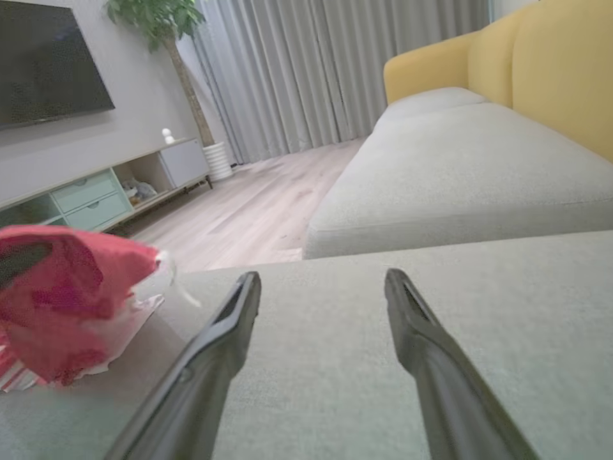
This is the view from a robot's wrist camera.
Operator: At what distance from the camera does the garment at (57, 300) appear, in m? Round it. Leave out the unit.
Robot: 0.23
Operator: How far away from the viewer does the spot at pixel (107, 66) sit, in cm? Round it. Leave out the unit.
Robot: 265
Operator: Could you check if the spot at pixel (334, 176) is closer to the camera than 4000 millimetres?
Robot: Yes.
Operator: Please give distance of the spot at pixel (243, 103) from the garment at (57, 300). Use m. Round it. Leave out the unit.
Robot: 3.91
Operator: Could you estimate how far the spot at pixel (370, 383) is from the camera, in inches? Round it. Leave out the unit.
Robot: 7
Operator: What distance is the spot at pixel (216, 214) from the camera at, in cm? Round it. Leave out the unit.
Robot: 224
